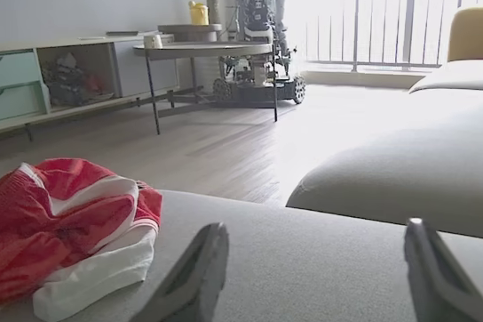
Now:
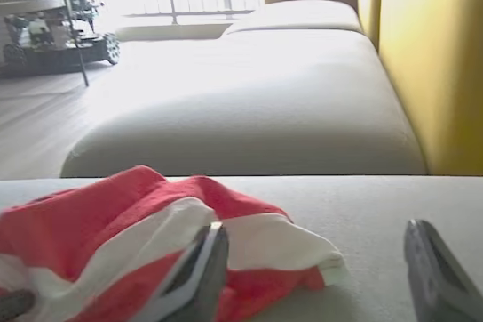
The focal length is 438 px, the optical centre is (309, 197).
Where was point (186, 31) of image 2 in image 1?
[363, 79]
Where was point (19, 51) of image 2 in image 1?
[225, 85]
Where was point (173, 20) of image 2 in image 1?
[353, 68]
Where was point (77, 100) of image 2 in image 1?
[268, 132]
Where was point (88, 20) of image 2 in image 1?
[284, 63]
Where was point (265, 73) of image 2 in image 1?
[472, 135]
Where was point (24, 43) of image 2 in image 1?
[229, 78]
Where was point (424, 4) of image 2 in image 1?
out of view
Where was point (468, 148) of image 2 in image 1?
out of view
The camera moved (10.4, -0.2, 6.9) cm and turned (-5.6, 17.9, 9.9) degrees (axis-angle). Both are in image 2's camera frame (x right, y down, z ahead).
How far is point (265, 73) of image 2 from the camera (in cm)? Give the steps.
Match in image 1: (472, 135)
Lens distortion: small
Corrected for the turn = (472, 135) rotated by (5.6, -17.9, -9.9) degrees = (315, 81)
Parallax in x = 315 − 265 = 50 px
Pixels from centre = 315 − 309 = 6 px
Depth = (focal length × move right − pixels from centre × move ahead) / parallax = (438 × 10.4 − 6 × 6.9) / 50 = (4555.2 − 41.4) / 50 = 4513.8 / 50 = 90.3 cm
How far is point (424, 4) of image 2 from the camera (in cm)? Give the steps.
Match in image 1: out of view, so can't triangulate
Depth by eye ≈ 73.9 cm
